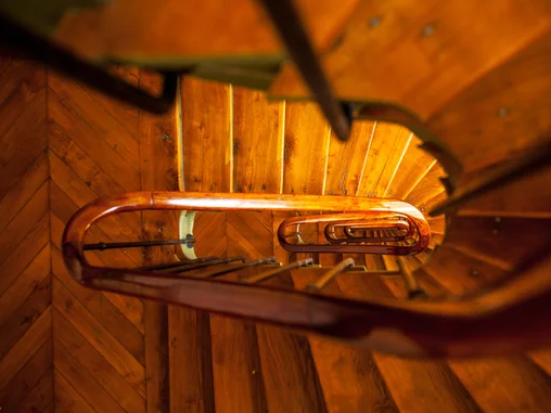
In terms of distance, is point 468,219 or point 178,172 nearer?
point 468,219

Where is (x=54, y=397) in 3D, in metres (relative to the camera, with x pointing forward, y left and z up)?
(2.23, 1.35, -1.17)

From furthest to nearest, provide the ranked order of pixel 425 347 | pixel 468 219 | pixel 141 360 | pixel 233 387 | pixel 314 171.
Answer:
pixel 314 171 → pixel 141 360 → pixel 233 387 → pixel 468 219 → pixel 425 347

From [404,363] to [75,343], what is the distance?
1990 mm

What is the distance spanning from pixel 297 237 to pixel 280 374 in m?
1.54

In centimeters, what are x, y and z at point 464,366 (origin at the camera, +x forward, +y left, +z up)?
(113, -62, -52)

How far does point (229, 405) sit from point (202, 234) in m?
1.43

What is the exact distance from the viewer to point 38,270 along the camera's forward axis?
2.26 m

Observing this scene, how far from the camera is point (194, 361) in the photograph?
1.86 meters

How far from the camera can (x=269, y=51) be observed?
2.67 ft

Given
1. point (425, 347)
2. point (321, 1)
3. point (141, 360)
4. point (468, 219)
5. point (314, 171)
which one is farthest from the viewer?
point (314, 171)

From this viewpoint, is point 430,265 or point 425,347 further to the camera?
point 430,265

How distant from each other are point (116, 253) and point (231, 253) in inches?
33.1

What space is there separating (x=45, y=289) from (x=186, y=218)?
1039 millimetres

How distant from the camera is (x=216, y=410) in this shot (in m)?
1.47

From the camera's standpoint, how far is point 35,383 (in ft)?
7.36

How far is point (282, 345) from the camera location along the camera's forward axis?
4.91 ft

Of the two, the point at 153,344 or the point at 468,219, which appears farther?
the point at 153,344

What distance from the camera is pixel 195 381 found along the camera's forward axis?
1837 millimetres

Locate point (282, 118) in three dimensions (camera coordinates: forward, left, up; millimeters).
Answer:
(2419, -50, 595)

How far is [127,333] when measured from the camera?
7.39ft

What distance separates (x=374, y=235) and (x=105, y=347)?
10.2 feet

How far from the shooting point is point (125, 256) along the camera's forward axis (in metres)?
2.31
